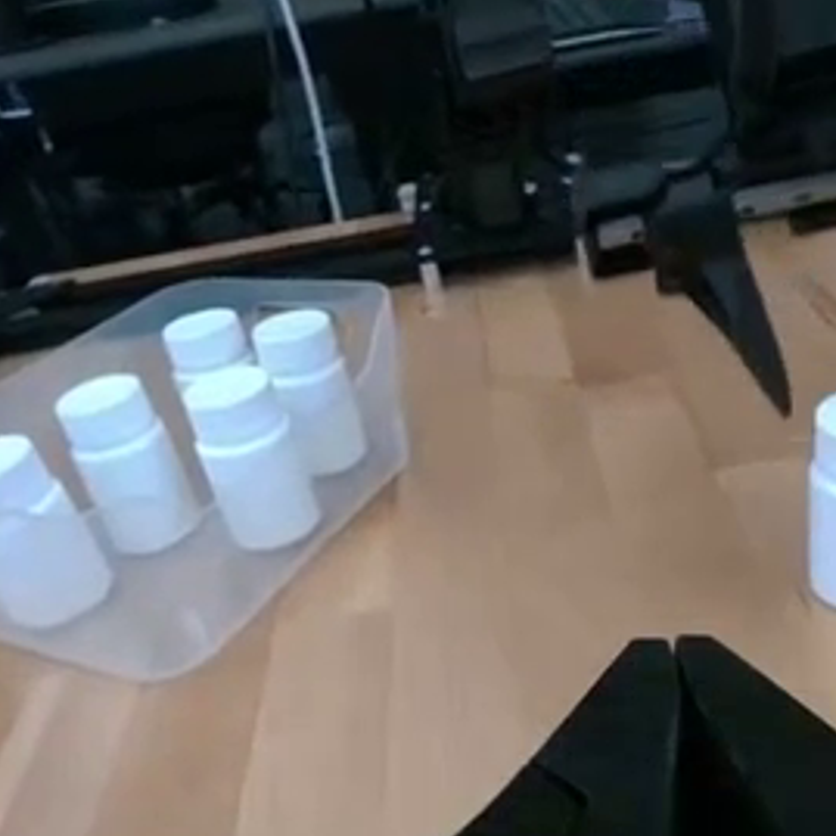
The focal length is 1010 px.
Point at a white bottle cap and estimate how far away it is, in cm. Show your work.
Location: (299, 334)
Opposite edges: (256, 349), (333, 337)
Apparent span = √((333 − 256)² + (349 − 337)²) = 78 px
Physical span ≈ 3.3 cm
Distance = focal length × physical span ÷ apparent span = 1010 × 3.3 ÷ 78 = 42.7 cm
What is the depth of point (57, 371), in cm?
45.2
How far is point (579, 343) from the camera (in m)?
0.574
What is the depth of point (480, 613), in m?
0.384
